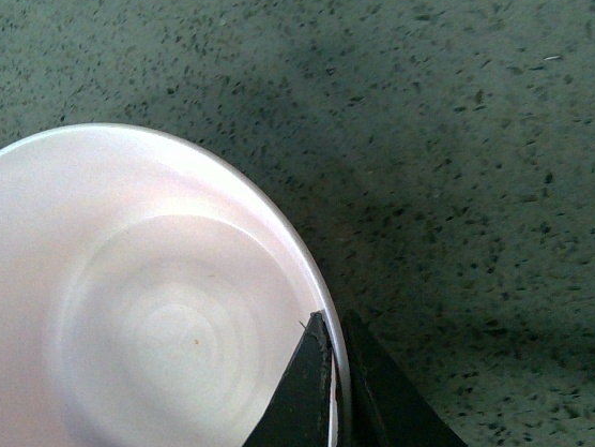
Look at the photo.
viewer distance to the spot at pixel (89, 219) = 14 cm.
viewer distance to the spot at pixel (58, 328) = 15 cm.
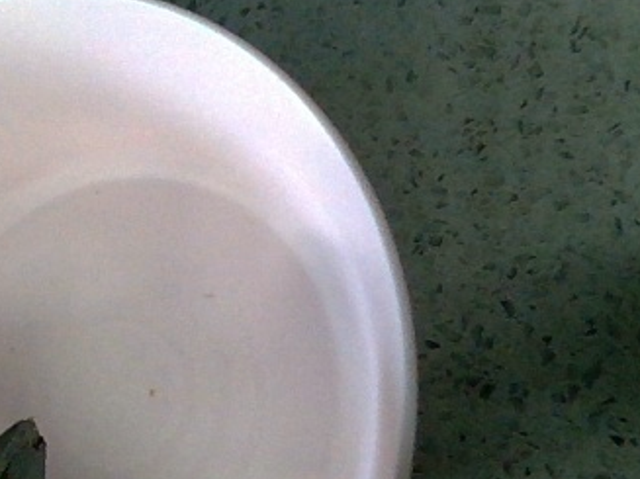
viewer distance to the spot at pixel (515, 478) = 13 cm.
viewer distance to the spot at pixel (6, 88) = 13 cm.
